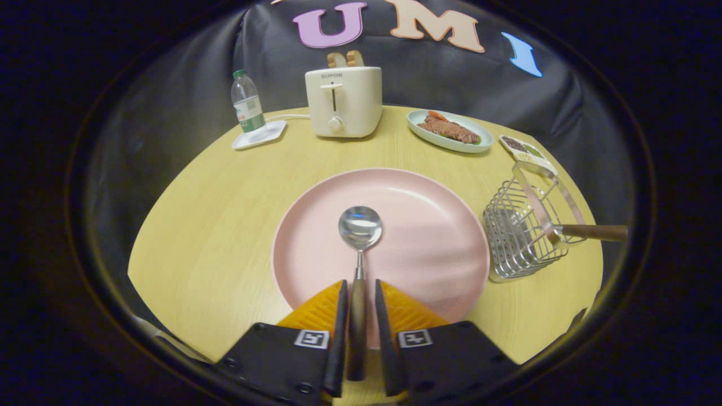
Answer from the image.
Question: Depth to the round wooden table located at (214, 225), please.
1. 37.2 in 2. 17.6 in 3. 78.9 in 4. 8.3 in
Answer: 4. 8.3 in

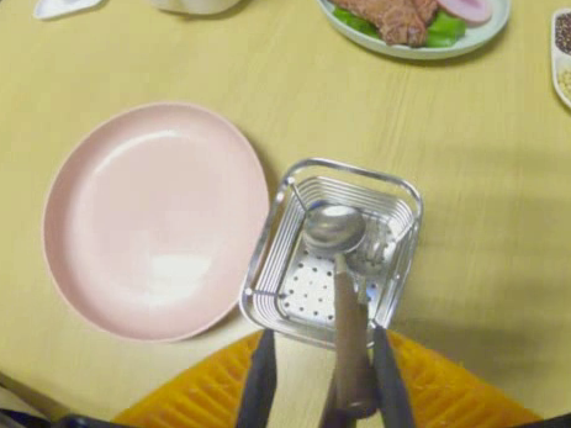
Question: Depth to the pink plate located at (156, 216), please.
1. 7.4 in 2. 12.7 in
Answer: 2. 12.7 in

